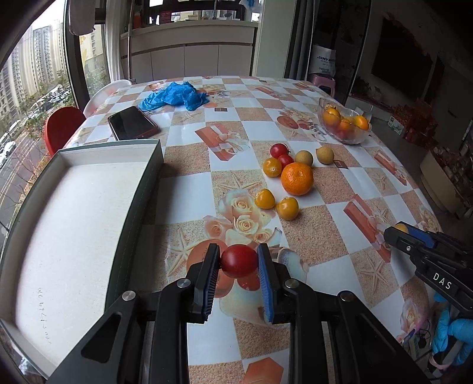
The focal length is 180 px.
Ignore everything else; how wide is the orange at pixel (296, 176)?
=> Roughly 3.7 cm
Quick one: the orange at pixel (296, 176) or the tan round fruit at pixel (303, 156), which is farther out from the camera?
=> The tan round fruit
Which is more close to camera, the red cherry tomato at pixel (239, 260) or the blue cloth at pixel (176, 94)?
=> The red cherry tomato
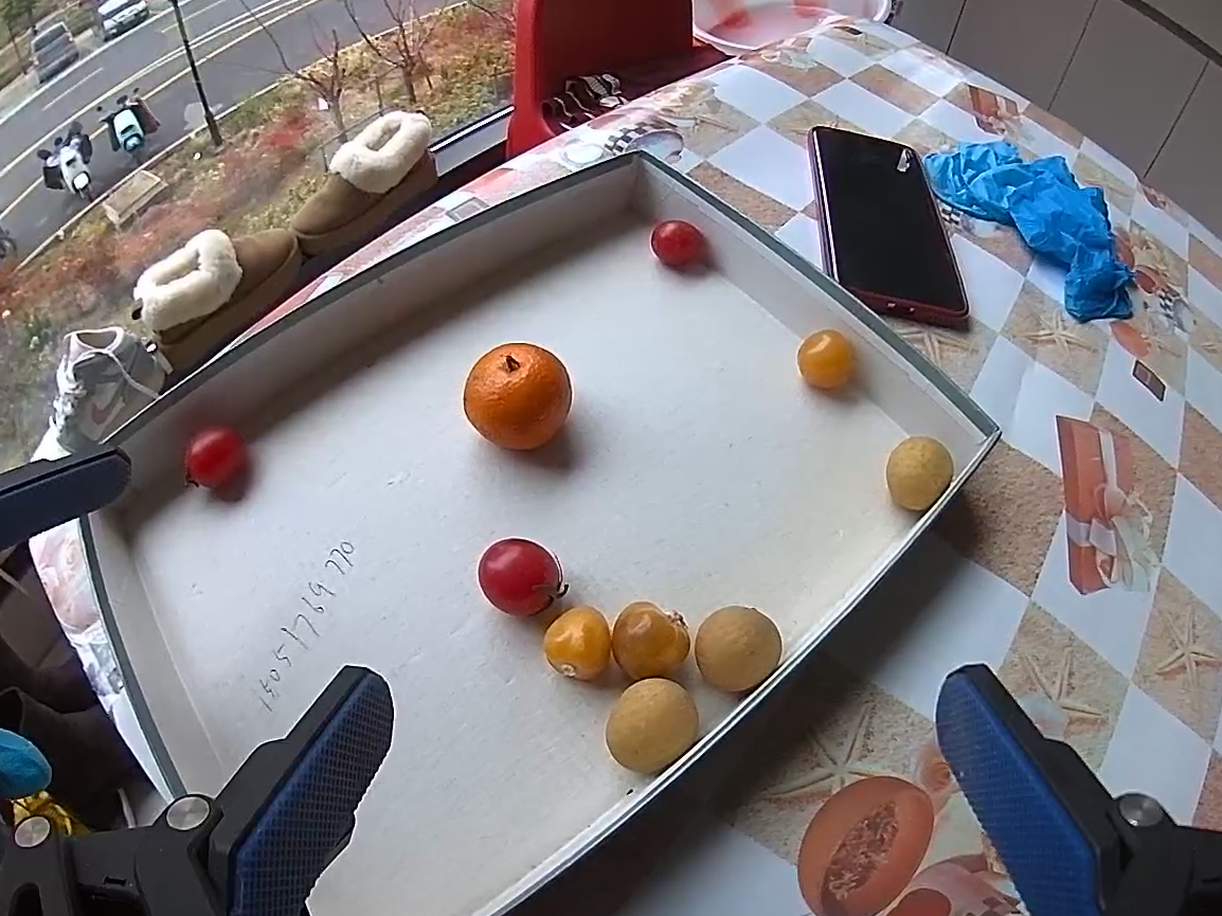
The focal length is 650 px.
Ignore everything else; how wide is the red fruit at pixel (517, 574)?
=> Roughly 2.5 cm
